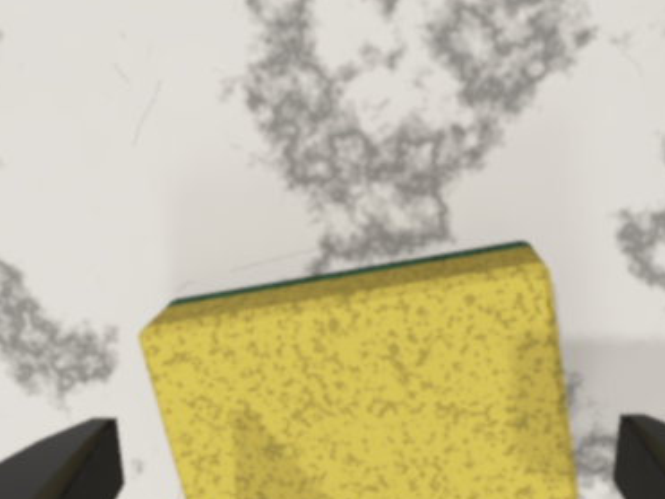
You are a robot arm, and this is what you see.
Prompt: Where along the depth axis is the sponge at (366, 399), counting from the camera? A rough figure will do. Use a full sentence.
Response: The sponge at (366, 399) appears at a camera distance of 164 millimeters.

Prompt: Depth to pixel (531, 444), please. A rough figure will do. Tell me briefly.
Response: The z-distance from the camera to pixel (531, 444) is 163 millimeters.

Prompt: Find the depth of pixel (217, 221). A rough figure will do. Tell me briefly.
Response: The distance from the camera to pixel (217, 221) is 184 millimeters.

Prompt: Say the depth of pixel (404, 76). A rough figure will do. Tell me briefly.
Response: The distance from the camera to pixel (404, 76) is 170 millimeters.

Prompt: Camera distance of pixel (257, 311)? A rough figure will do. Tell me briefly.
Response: In camera coordinates, pixel (257, 311) has a depth of 163 millimeters.

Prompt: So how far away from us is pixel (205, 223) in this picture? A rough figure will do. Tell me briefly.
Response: The range from the camera to pixel (205, 223) is 184 millimeters.

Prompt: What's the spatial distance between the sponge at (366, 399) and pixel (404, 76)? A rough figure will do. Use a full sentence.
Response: The real-world distance between the sponge at (366, 399) and pixel (404, 76) is approximately 78 millimeters.

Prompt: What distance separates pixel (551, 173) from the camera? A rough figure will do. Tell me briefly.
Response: The distance from the camera to pixel (551, 173) is 172 millimeters.

